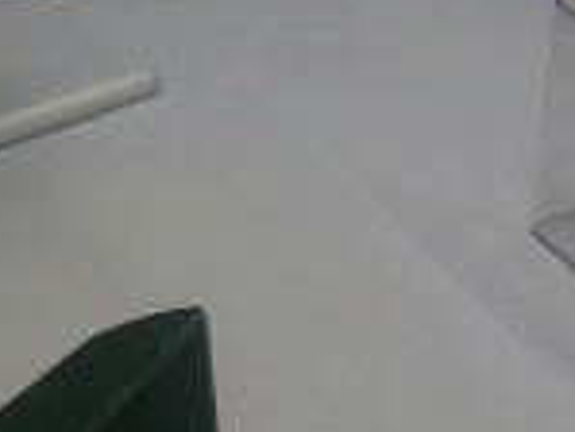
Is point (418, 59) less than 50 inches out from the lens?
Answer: yes
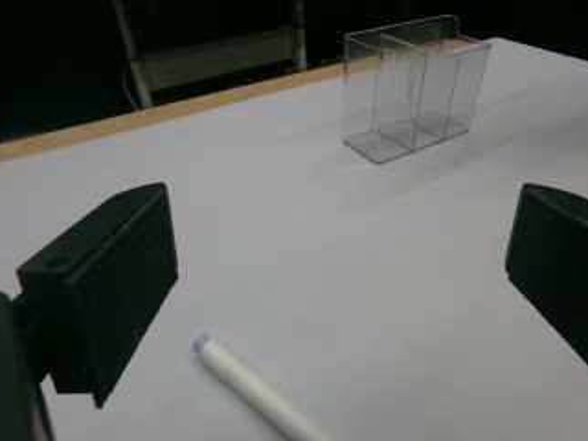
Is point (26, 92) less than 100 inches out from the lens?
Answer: yes
